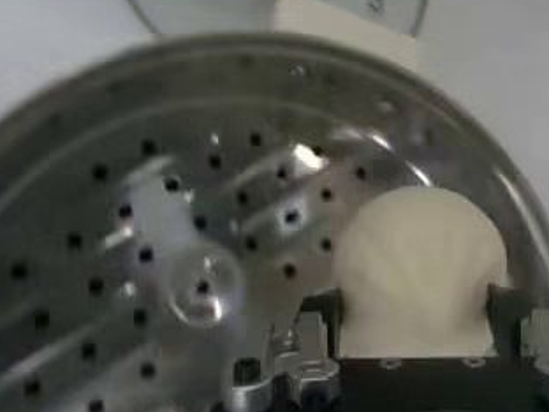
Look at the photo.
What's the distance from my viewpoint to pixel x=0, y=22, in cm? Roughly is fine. about 45cm
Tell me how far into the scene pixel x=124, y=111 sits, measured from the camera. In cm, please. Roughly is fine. about 30cm
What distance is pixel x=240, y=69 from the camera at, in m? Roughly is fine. about 0.29m
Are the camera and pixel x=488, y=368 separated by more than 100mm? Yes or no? yes
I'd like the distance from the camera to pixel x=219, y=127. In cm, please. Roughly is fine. about 32cm
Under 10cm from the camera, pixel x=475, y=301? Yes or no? no
